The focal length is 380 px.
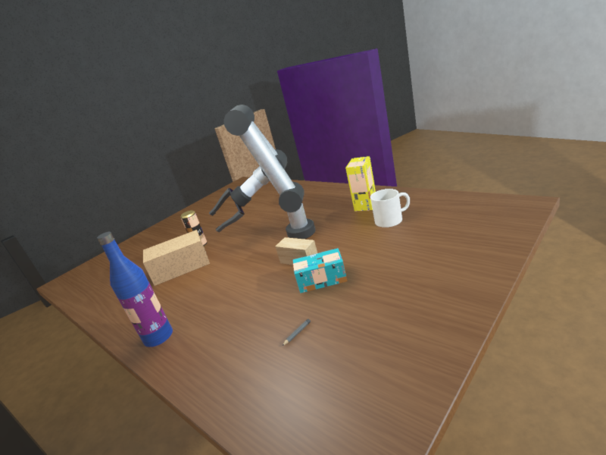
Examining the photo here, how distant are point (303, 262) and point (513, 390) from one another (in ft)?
3.656

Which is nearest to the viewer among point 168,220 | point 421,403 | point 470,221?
point 421,403

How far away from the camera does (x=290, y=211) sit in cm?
121.8

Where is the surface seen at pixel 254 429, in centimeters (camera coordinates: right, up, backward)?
(-8.6, -35.5, -67.2)

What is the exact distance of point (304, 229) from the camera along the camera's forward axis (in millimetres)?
1243

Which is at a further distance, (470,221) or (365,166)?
(365,166)

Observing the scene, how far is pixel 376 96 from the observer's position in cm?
264.8

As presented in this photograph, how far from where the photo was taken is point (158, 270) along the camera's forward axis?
3.967 ft

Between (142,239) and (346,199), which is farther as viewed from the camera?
(142,239)

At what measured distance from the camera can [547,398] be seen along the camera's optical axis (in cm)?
144.8

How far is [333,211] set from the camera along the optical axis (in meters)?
1.396

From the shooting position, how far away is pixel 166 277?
1227mm

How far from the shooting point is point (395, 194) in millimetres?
1208

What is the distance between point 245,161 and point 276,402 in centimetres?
220.3

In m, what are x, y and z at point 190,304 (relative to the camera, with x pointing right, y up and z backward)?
(-0.317, -0.217, -1.076)

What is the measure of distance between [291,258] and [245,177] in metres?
1.023

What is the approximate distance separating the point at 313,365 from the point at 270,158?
2.097 feet
